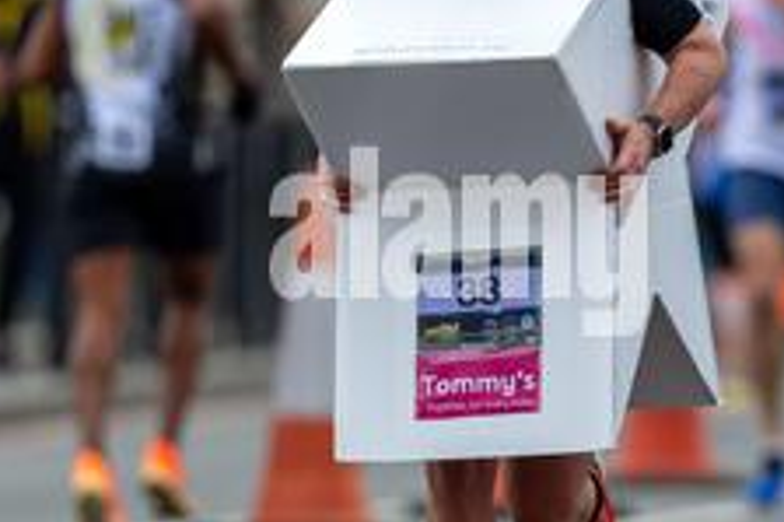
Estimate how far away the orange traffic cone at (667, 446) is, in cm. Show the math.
Endpoints: (613, 464), (718, 464)
Real size: about 34.4 cm
Apparent size = 718 - 613 = 105 px
Focal length: about 5570 px
Depth = focal length * real size / apparent size = 5570 * 34.4 / 105 = 1824.8 cm
